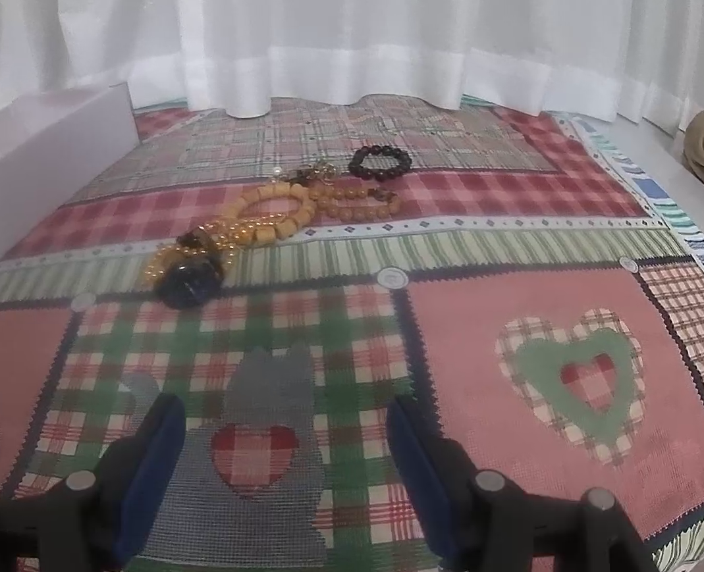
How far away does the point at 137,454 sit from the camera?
78mm

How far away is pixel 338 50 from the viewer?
1.693 ft

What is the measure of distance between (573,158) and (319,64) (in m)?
0.392

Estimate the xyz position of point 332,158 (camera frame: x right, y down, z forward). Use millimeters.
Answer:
(-19, -144, 443)

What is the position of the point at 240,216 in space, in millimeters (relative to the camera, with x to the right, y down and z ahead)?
(-101, -64, 355)

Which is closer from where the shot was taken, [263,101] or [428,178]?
[428,178]

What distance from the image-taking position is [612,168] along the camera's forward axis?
0.485m

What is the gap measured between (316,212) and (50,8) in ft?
1.971

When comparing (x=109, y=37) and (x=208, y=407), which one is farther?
(x=109, y=37)

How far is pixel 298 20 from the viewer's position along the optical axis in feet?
1.644

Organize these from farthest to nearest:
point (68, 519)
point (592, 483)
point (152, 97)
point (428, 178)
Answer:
point (152, 97) > point (428, 178) > point (592, 483) > point (68, 519)

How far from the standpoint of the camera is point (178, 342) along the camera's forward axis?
0.826ft

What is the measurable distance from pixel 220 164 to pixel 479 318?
0.329 meters

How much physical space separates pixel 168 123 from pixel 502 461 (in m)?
0.605

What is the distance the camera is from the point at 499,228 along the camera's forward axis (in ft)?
1.166

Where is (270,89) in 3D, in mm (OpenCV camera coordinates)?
(-109, -285, 527)

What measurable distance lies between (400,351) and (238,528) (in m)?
0.142

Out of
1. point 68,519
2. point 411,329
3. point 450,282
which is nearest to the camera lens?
point 68,519

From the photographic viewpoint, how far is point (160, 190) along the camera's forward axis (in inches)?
15.47

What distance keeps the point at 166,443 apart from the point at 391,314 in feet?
0.649

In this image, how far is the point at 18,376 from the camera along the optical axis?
21.5cm

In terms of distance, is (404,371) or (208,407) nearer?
(208,407)

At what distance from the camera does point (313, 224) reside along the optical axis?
1.144 feet
